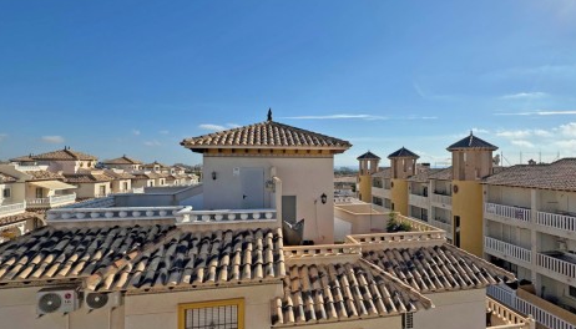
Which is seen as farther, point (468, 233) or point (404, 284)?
point (468, 233)

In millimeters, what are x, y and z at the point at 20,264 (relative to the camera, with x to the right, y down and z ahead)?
(-7264, 2771, 10183)

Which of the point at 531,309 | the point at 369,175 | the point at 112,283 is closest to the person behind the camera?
the point at 112,283

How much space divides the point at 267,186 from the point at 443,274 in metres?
7.72

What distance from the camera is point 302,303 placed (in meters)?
9.80

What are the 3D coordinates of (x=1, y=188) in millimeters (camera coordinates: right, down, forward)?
(-30896, 2677, 40617)

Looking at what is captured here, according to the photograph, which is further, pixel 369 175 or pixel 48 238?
pixel 369 175

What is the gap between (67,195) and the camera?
49.7 m

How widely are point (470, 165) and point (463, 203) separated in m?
3.83

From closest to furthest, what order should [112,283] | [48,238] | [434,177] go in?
[112,283] < [48,238] < [434,177]

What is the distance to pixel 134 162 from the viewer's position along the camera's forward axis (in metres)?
80.3

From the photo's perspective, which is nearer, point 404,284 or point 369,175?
point 404,284

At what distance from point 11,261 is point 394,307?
1090 cm

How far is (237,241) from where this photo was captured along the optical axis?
35.5ft

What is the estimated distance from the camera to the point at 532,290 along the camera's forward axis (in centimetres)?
2286

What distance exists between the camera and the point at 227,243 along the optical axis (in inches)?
422

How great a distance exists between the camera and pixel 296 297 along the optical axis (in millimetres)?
10078

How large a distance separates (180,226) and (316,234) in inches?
249

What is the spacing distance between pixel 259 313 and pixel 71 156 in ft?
205

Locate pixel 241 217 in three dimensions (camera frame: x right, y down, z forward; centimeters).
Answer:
(-152, 182, 1172)

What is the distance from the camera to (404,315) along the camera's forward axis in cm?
1224

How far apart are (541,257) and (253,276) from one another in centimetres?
2344

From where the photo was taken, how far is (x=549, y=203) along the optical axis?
23694 mm
